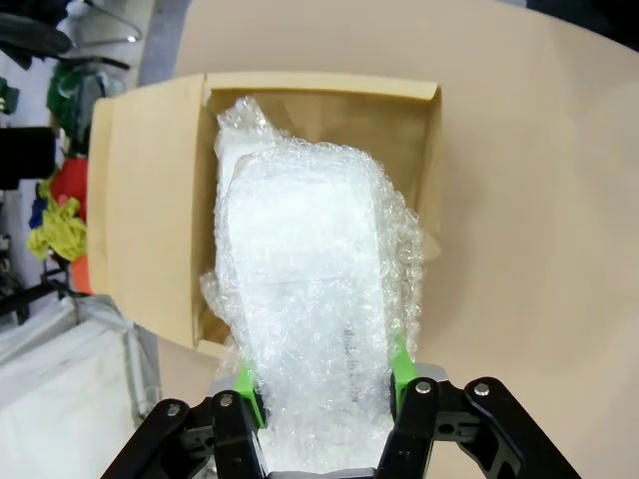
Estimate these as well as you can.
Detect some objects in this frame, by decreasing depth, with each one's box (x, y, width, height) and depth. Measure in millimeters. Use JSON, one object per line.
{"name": "red cloth", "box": [51, 158, 37, 65], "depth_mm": 1216}
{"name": "yellow cloth", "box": [27, 180, 59, 81], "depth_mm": 1197}
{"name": "brown cardboard box", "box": [88, 73, 353, 283], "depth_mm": 295}

